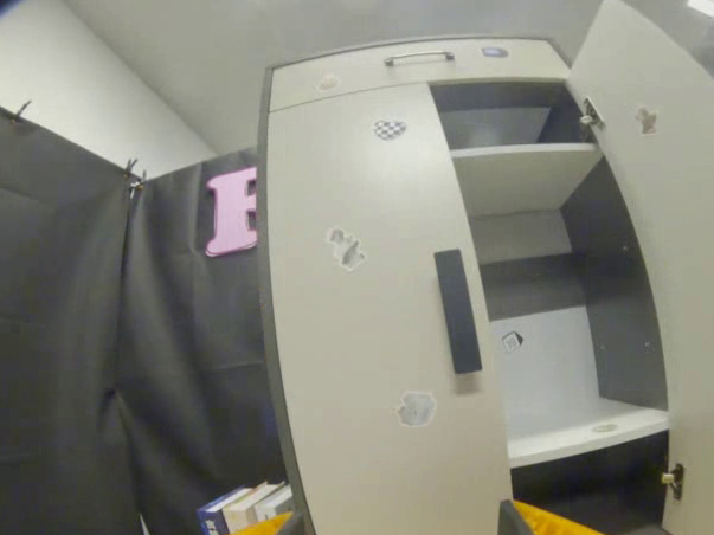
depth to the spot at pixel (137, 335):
101.9 cm.
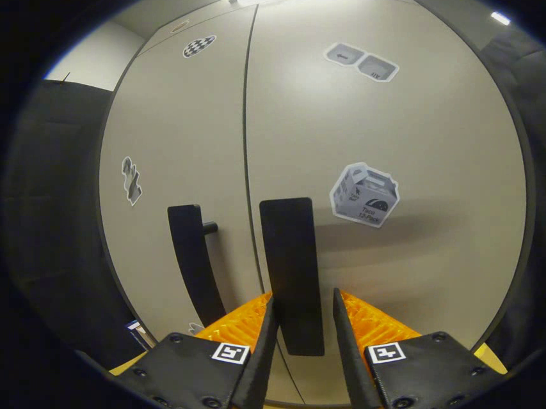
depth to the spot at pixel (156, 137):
17.0 cm.
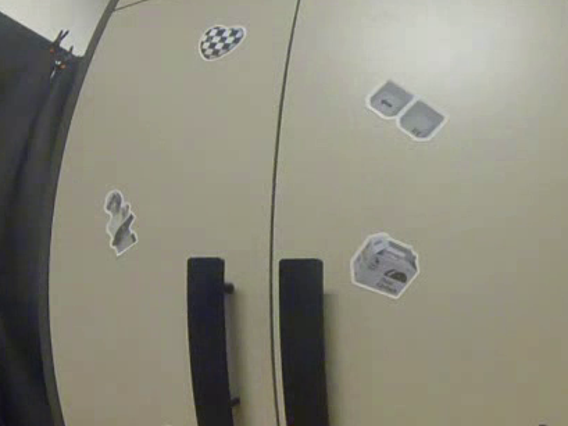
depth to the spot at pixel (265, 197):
32.3 cm.
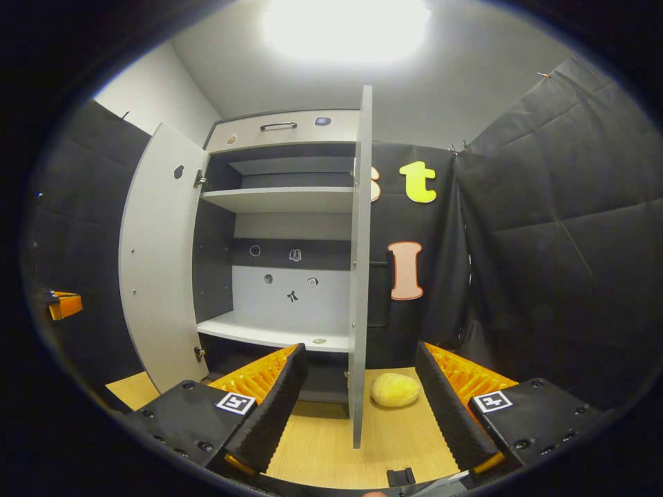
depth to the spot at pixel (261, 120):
50.3 cm.
